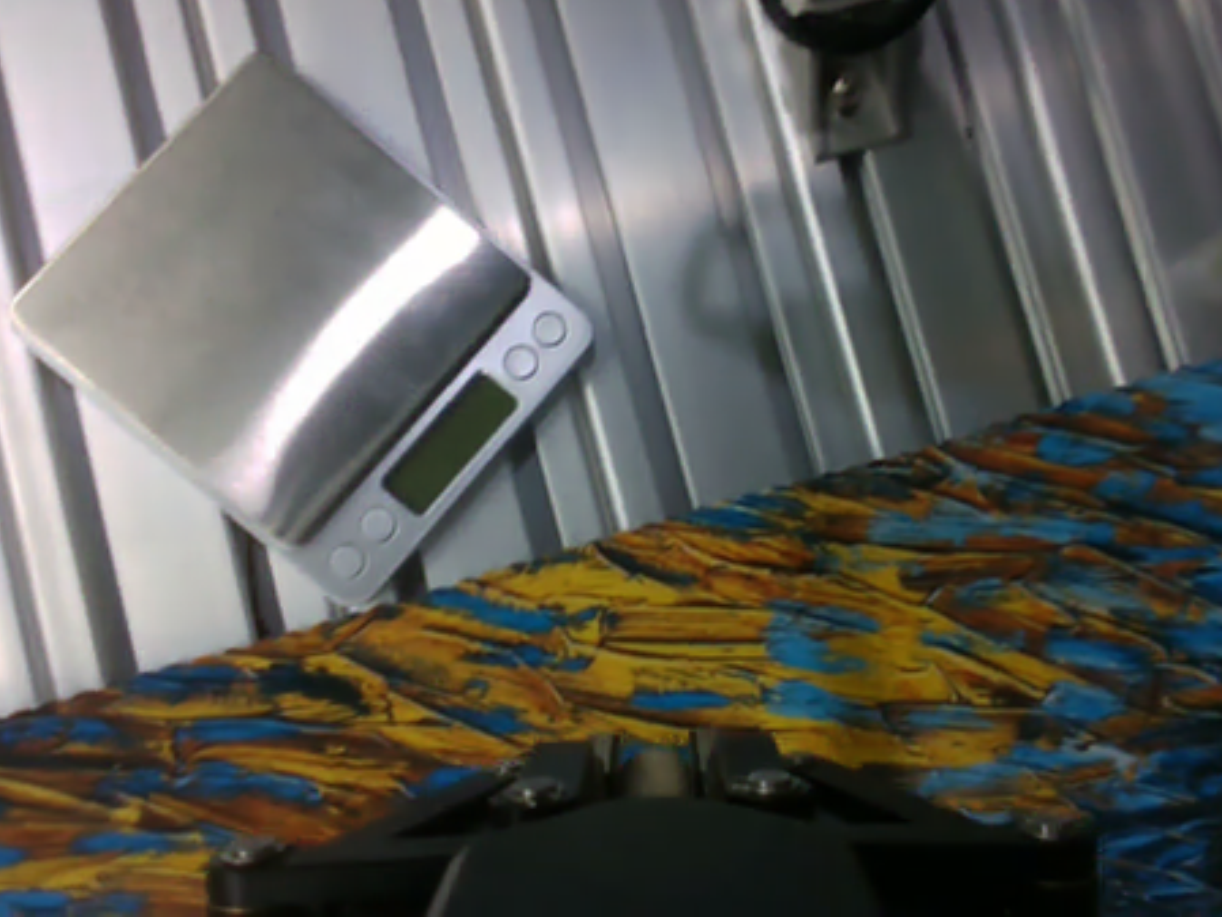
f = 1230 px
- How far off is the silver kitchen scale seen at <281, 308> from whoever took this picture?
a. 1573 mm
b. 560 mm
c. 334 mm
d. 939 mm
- c
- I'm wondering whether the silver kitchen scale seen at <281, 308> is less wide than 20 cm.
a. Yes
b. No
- a
